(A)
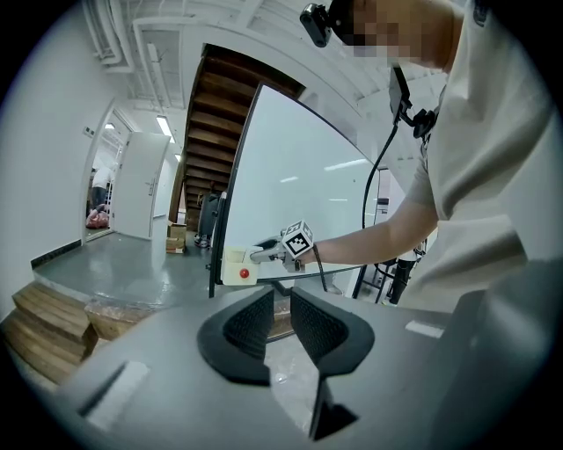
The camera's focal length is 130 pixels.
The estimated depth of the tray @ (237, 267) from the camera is 15in.
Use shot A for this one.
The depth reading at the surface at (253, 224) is 20in.
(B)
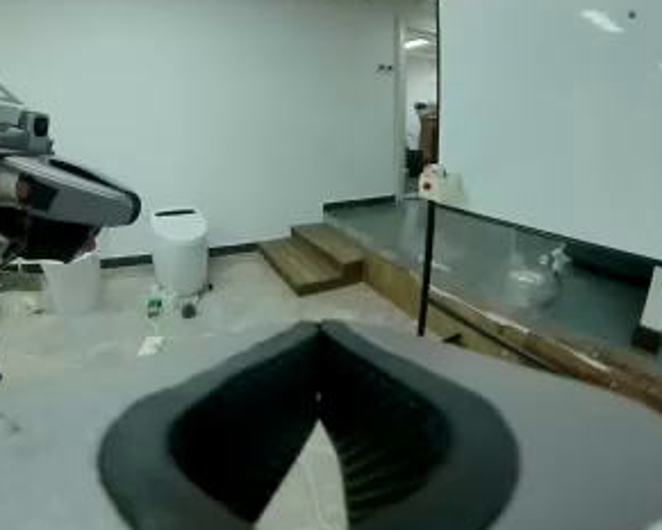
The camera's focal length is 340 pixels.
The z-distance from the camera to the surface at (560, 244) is 92in.
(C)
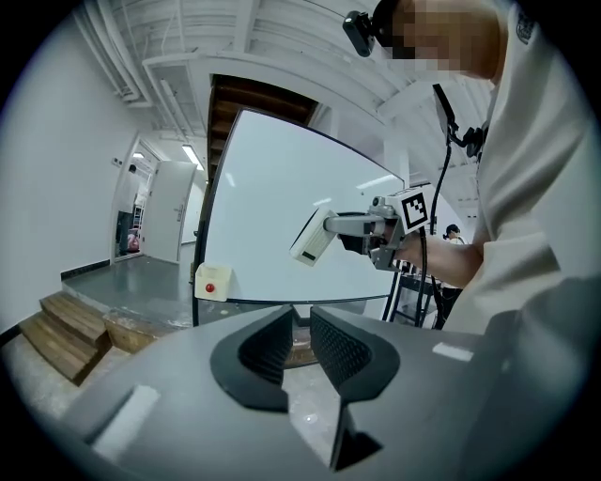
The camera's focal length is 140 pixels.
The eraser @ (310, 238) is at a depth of 10in.
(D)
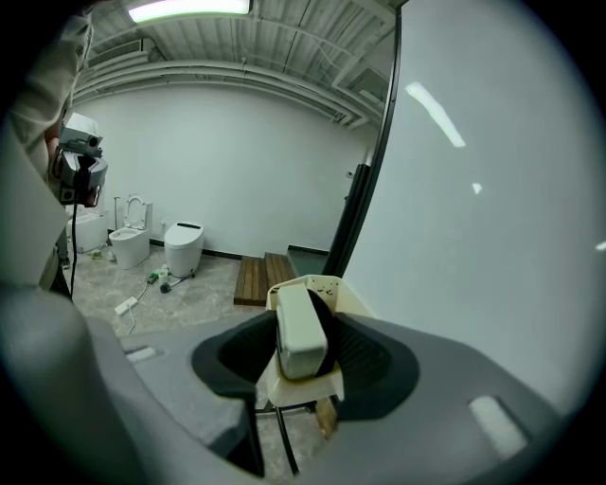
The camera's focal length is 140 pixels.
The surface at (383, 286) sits 5in from the camera.
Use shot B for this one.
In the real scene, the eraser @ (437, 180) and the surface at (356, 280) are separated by 59in, point to point.
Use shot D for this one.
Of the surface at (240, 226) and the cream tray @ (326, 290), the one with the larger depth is the surface at (240, 226).
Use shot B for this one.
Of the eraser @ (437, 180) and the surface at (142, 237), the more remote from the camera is the surface at (142, 237).
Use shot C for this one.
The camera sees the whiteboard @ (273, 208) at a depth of 24in.
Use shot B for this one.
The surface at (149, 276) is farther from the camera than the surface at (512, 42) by 70in.
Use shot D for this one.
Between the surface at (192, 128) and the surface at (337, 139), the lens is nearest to the surface at (192, 128).
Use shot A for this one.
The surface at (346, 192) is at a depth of 31in.
